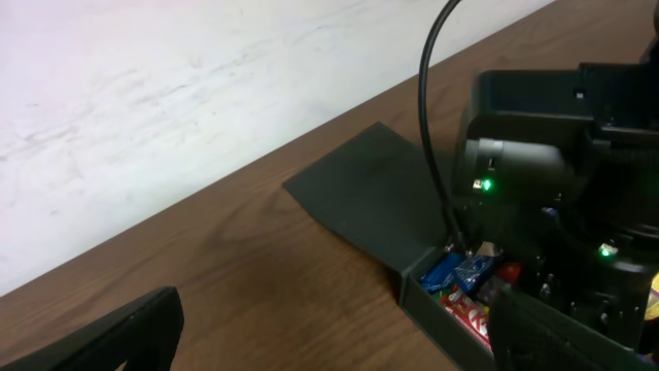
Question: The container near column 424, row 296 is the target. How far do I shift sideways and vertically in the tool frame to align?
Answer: To center the container near column 424, row 296 on the tool axis, the gripper moves 3.5 in to the right and 6.3 in down.

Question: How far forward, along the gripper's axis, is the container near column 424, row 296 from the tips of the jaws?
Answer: About 6.6 in.

